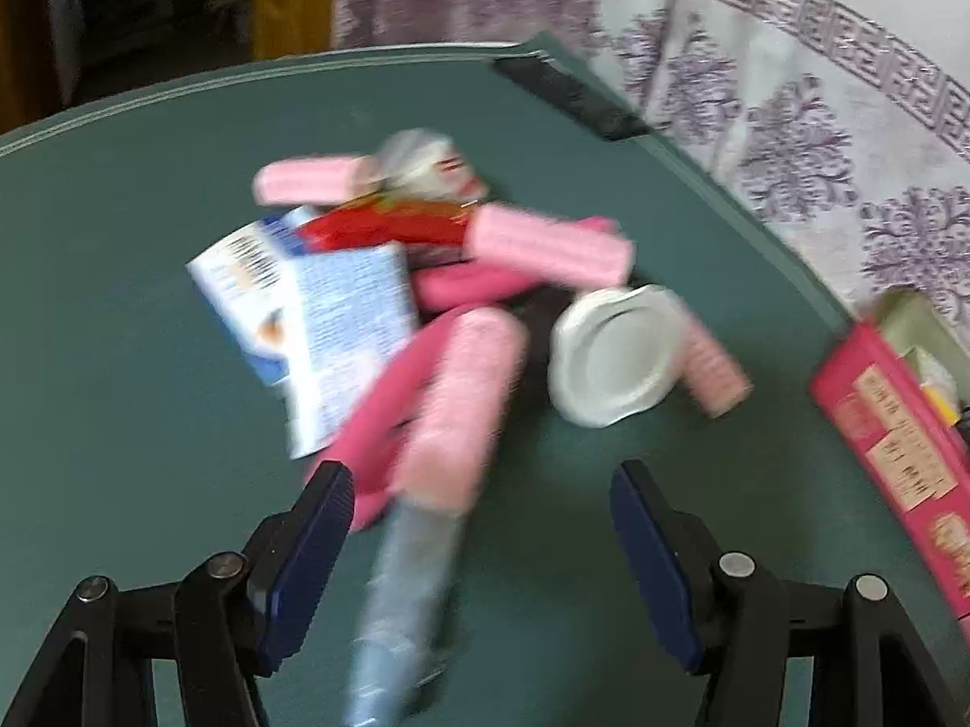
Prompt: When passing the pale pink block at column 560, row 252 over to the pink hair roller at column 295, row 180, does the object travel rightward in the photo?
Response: No.

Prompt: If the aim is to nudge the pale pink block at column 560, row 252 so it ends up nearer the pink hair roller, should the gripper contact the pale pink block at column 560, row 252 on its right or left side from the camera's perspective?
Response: Right.

